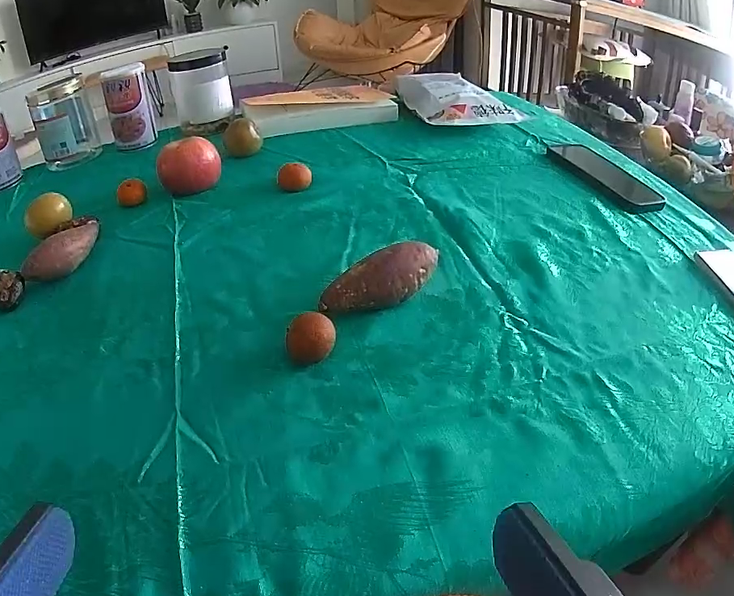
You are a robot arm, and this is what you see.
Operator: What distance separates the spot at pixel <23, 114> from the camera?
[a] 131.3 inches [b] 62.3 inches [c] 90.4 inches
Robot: c
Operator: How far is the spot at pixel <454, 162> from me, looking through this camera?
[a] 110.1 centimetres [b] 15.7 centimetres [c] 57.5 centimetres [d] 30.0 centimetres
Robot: c
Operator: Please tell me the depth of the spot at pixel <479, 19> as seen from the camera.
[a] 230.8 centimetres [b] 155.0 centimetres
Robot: a
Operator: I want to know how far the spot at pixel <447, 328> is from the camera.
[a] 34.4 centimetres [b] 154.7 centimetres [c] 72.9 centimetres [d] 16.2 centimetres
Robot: a
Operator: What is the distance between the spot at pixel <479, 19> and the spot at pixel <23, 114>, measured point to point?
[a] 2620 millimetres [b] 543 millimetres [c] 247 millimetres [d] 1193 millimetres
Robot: a
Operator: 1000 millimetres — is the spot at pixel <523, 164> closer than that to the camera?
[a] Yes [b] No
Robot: a
